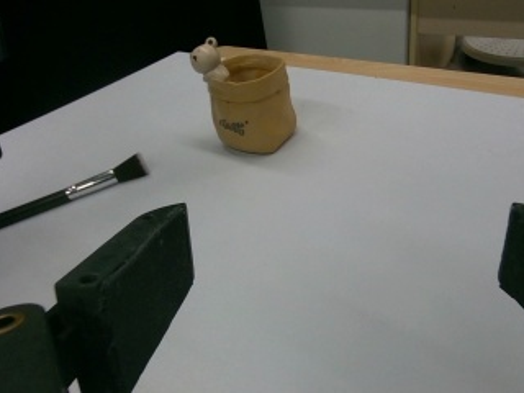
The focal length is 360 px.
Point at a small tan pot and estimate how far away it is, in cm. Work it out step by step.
Pixel: (252, 112)
Edge pixels: (211, 113), (288, 97)
Span in the image = √((288 − 211)² + (113 − 97)²) = 79 px
Actual span ≈ 7.7 cm
Depth = focal length × actual span / span in the image = 360 × 7.7 / 79 = 35.1 cm
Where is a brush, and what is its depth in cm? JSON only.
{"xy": [130, 169], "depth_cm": 35.0}
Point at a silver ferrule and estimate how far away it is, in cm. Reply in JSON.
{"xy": [100, 180], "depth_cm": 34.4}
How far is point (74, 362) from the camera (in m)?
0.061
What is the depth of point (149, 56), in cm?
118.5
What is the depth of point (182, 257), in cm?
8.8
